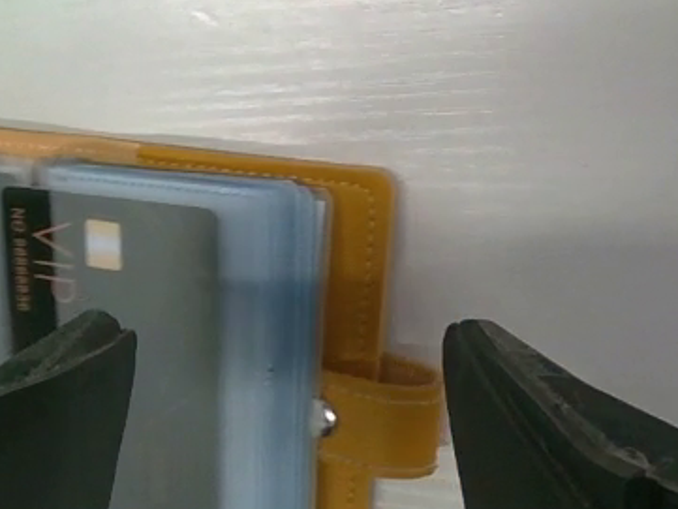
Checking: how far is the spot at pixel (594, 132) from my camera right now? Approx. 15.9 cm
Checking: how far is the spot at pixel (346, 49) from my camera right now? Approx. 16.7 cm
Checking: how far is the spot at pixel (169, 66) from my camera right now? Approx. 17.8 cm
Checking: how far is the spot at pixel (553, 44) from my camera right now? Approx. 15.6 cm
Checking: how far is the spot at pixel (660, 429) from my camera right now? Approx. 9.2 cm
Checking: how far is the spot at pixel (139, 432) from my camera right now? Approx. 18.8 cm
